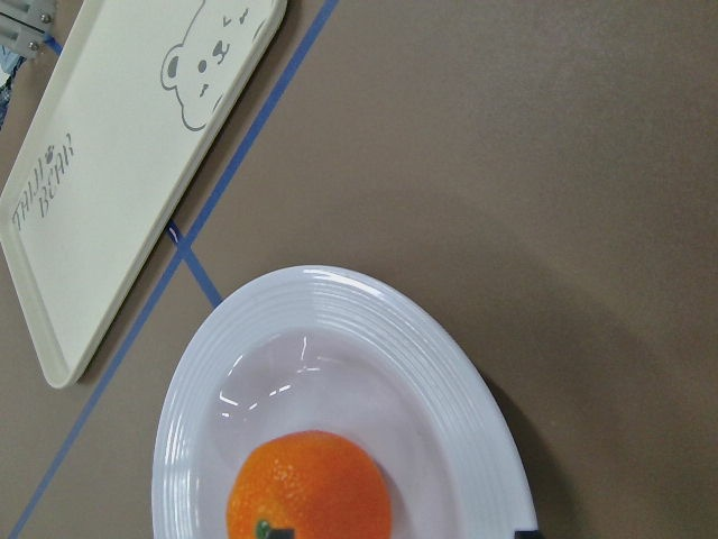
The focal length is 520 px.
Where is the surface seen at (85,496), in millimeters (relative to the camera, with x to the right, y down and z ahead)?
(-218, 182, 410)

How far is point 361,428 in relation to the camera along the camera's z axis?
24.8 centimetres

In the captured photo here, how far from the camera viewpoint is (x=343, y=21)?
29.9cm

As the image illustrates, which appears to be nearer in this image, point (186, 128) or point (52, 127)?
point (186, 128)

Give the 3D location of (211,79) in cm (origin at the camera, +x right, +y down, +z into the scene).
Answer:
(-10.5, -13.3, 36.7)

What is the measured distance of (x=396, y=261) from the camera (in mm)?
260

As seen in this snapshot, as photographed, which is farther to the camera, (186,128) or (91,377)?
(91,377)

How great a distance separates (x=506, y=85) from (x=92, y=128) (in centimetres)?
38.9

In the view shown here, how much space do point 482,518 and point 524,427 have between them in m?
0.042

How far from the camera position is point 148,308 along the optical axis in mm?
386

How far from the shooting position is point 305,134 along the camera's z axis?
308mm

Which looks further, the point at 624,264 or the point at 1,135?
the point at 1,135

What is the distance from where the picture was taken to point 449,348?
0.200m

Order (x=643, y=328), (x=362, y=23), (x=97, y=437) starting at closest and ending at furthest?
1. (x=643, y=328)
2. (x=362, y=23)
3. (x=97, y=437)

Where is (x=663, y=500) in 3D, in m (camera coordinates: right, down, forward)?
(0.107, 0.082, 0.182)

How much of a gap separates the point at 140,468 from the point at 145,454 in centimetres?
1.2

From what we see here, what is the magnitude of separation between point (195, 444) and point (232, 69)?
0.242 meters

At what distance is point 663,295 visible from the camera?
0.621 ft

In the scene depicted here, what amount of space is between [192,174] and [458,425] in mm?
256

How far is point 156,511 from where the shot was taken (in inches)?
11.51

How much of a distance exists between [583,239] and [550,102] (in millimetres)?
62

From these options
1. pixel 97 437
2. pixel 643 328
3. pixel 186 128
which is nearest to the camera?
pixel 643 328

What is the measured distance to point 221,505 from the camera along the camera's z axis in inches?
11.12
